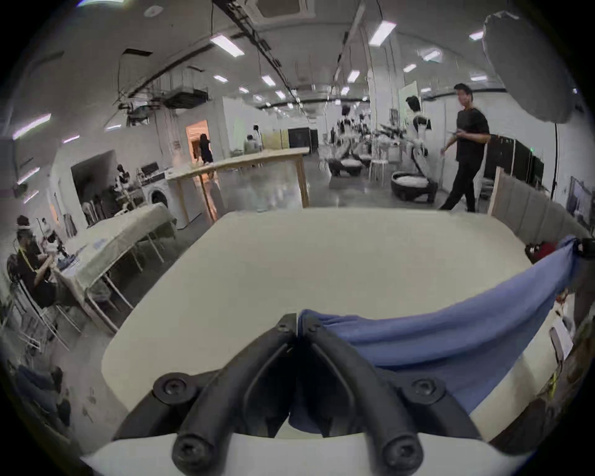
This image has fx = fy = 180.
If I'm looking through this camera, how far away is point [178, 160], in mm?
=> Point [178, 160] sits about 5691 mm away.
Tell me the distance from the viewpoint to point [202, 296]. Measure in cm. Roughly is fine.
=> Roughly 53 cm from the viewpoint.
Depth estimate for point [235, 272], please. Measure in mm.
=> It's 625 mm away.
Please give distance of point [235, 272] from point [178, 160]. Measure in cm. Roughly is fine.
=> Just about 762 cm.
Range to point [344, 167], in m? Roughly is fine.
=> Looks like 3.35 m.
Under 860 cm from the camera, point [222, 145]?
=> Yes
